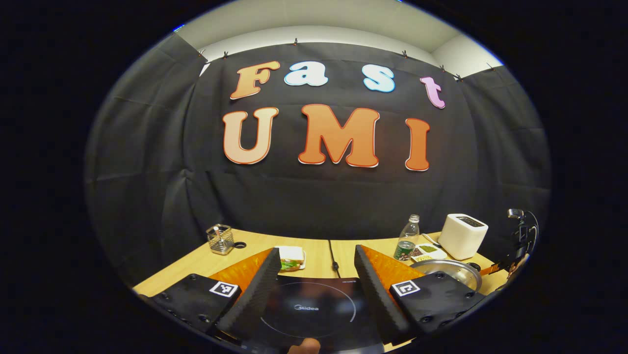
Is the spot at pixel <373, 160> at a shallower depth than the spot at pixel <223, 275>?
No.

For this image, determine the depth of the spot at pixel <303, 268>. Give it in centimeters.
About 43.2 cm.

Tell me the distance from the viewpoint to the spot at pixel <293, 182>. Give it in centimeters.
About 68.1 cm.

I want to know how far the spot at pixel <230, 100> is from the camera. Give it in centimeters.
About 68.7 cm.

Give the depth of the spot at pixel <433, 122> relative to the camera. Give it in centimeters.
About 61.8 cm.

